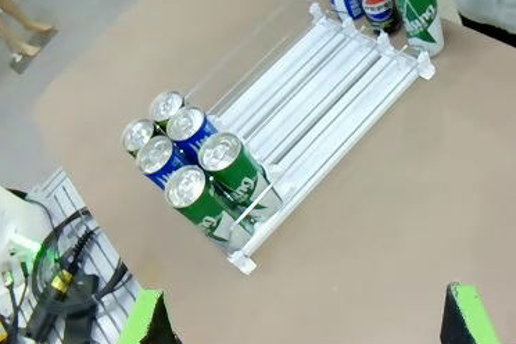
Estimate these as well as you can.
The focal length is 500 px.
(1) How wide must the gripper open to fit around the green cider can seen at (224, 154)? I need it in metres.
Solution: The green cider can seen at (224, 154): about 0.047m.
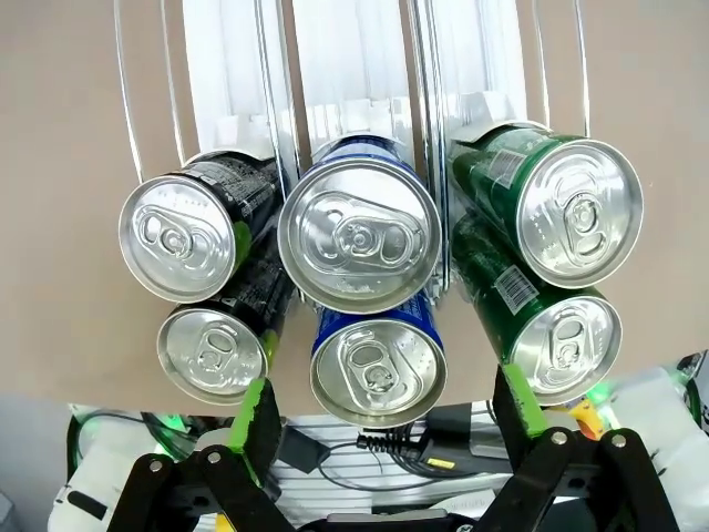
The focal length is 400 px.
(2) How wide must the gripper open to fit around the can seen at (378, 366)? I need it in metres.
Solution: The can seen at (378, 366): about 0.049m.
